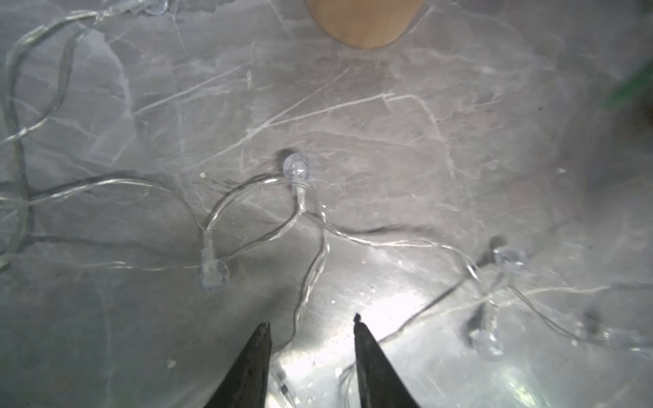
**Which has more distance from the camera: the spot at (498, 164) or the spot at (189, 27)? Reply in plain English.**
That's the spot at (498, 164).

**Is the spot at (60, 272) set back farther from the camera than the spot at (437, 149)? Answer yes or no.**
No.

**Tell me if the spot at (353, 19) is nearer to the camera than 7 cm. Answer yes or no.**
No.

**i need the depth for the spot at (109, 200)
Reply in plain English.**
It's about 11.7 cm away.

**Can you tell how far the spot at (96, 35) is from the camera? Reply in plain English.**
Estimated at 12.3 cm.

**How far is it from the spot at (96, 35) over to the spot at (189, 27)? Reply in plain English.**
About 4.8 cm apart.

